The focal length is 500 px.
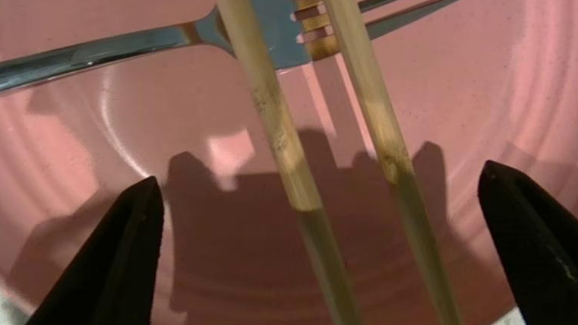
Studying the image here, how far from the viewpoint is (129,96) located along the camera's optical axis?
15.4cm

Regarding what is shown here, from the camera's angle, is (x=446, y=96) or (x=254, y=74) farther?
(x=446, y=96)

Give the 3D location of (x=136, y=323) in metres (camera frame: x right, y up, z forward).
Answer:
(-0.031, -0.032, 0.096)

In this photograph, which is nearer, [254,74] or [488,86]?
[254,74]

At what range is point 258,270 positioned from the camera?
153mm

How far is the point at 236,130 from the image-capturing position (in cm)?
15.9

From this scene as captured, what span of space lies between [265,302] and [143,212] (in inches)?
2.27

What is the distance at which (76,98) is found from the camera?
15.0 centimetres

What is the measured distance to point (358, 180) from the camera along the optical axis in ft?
0.515

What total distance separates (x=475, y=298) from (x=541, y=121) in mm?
60

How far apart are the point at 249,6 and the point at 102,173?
0.069 m

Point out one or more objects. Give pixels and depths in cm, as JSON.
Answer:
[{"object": "fork", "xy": [102, 61], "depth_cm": 14.4}, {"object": "chopsticks", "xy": [298, 181], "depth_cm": 12.3}]

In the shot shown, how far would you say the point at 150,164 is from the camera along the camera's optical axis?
0.502 ft

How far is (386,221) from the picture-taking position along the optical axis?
15.6 cm

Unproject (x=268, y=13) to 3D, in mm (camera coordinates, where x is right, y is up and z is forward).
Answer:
(-6, 44, 150)

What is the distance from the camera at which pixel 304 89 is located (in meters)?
0.158
